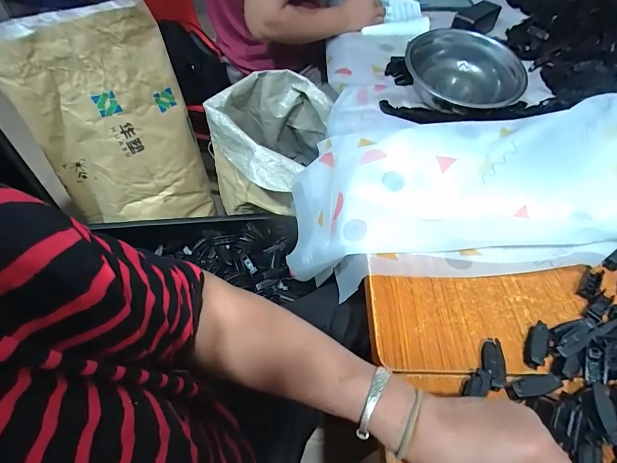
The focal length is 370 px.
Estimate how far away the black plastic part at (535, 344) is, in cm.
38.0
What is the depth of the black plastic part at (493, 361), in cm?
36.7
